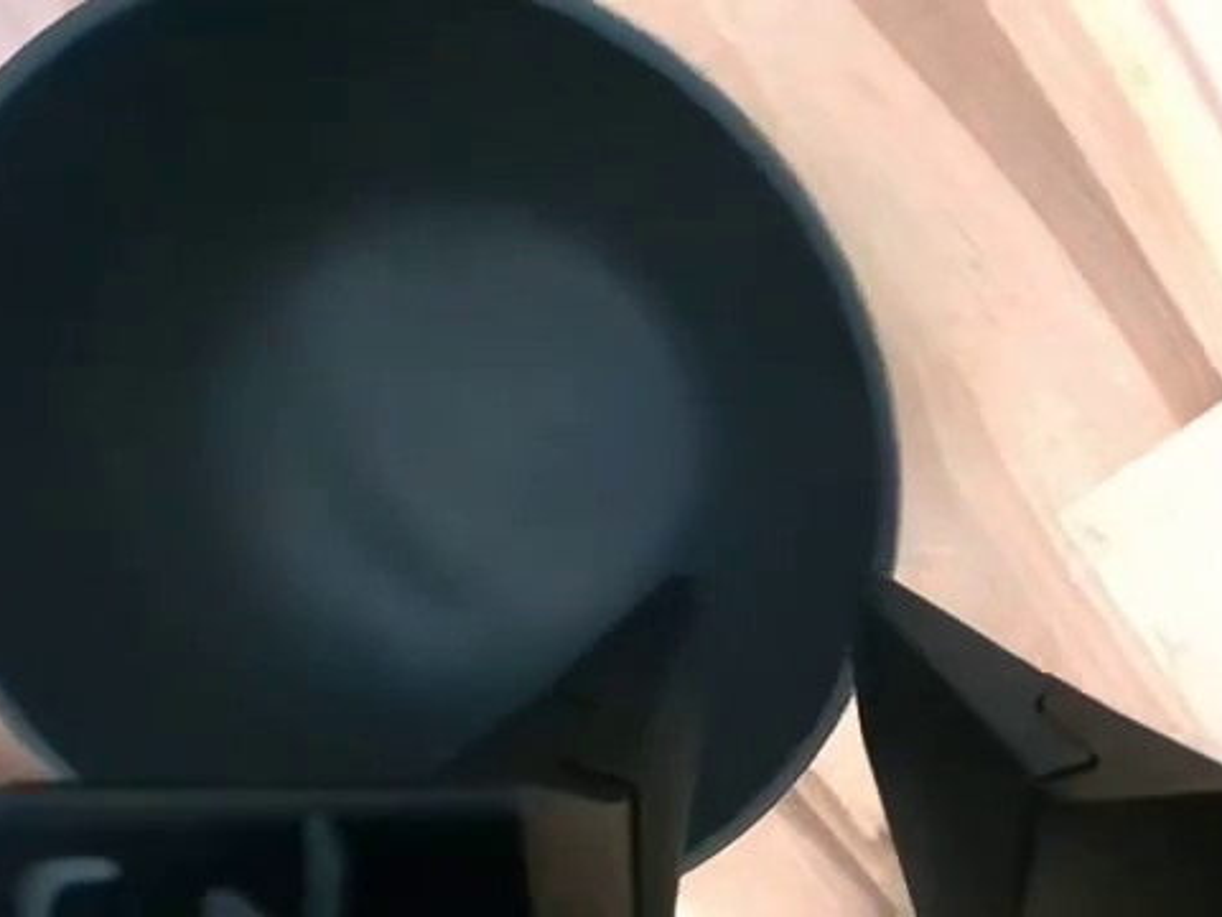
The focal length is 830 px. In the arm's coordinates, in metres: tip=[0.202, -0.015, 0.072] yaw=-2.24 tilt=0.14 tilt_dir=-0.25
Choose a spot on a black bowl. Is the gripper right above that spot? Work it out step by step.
Black bowl: at (385, 408)
Where the gripper would land: (780, 511)
Offset right in the picture ≈ -0.084 m
Offset up in the picture ≈ 0.014 m
Picture right, in the arm's axes = (cos(yaw), sin(yaw)) = (cos(-2.24), sin(-2.24)) = (-0.620, -0.784)
Picture up, in the arm's axes = (-sin(yaw), cos(yaw)) = (0.784, -0.620)
Move = offset right * picture right + offset up * picture up = -0.084 * (-0.620, -0.784) + 0.014 * (0.784, -0.620) = (0.063, 0.057) m
Goal = tip + move = (0.202, -0.015) + (0.063, 0.057) = (0.265, 0.042) m
Distance to move = sqrt(0.063^2 + 0.057^2) = 0.085 m
Lined up (within 0.02 m)? 0.085 >= 0.02, so no
